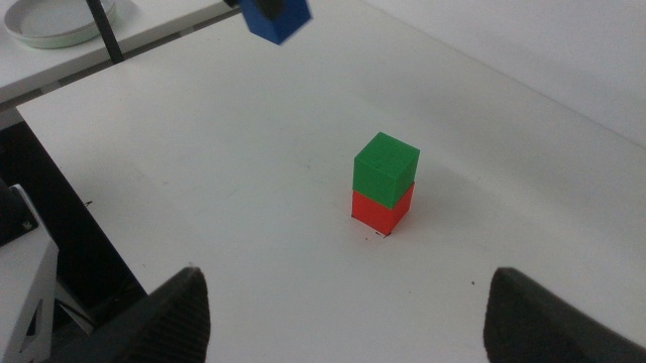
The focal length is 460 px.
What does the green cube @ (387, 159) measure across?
6.5 cm.
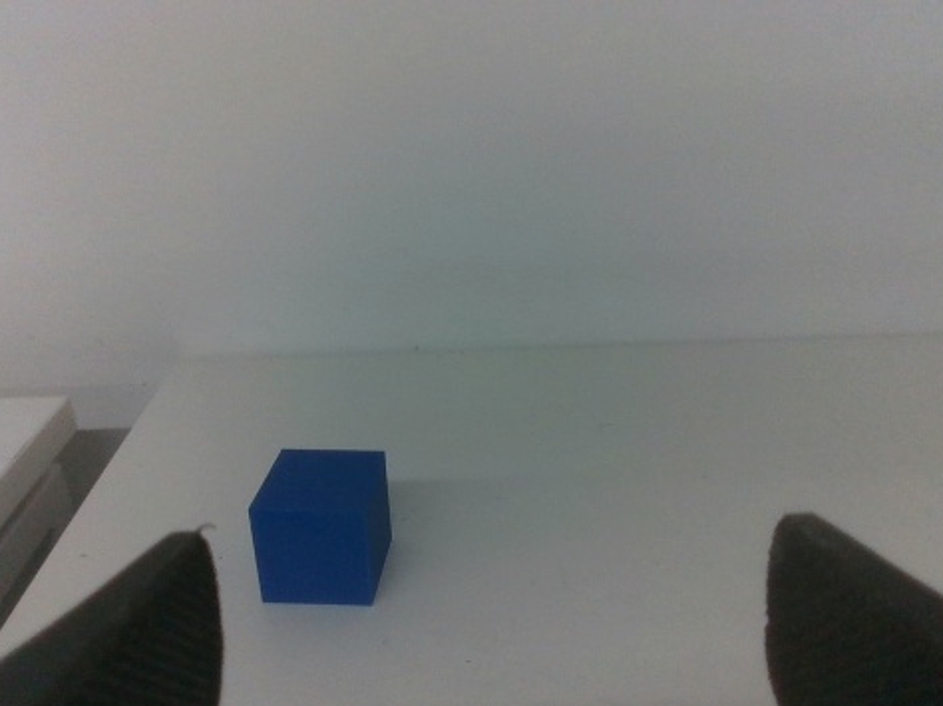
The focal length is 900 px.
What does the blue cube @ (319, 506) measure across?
6.3 cm.
